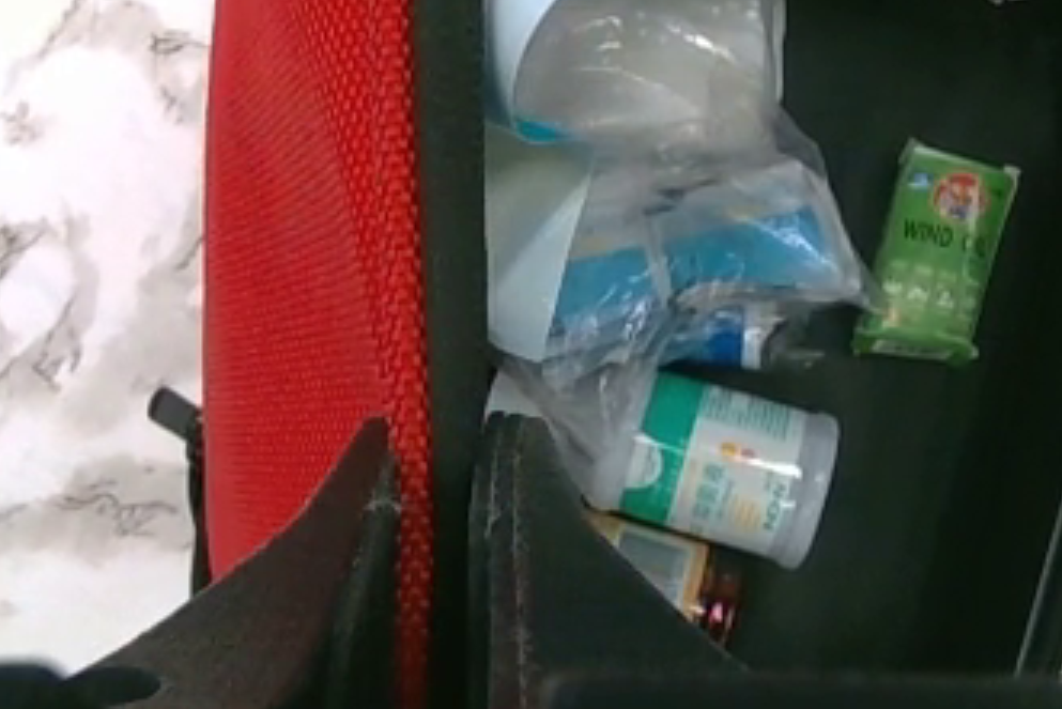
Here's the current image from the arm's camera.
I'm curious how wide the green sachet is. approximately 3.2 cm
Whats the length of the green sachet approximately 6.0 cm
